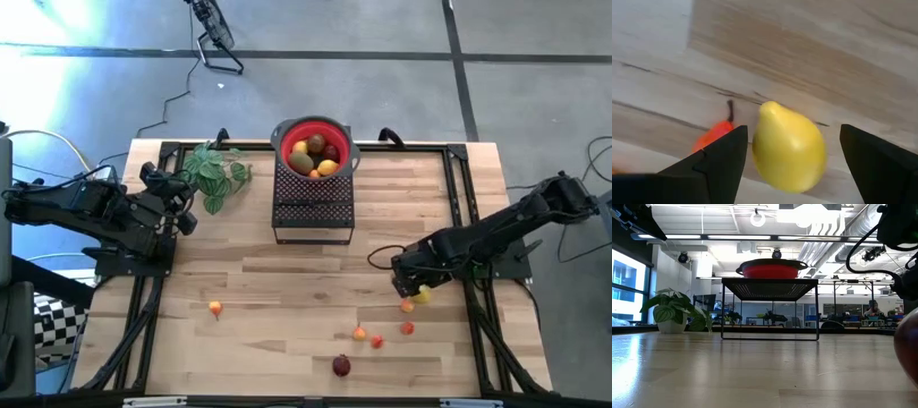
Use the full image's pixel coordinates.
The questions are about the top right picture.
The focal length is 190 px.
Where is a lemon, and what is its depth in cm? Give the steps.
Pixel: (789, 148)
Edges: (781, 189), (798, 113)
Apparent span = sqrt((798 - 781)^2 + (189 - 113)^2) = 78 px
True span ≈ 4.7 cm
Depth = focal length * true span / apparent span = 190 * 4.7 / 78 = 11.4 cm
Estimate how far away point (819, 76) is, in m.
0.111
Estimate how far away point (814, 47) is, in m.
0.102
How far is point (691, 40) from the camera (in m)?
0.104
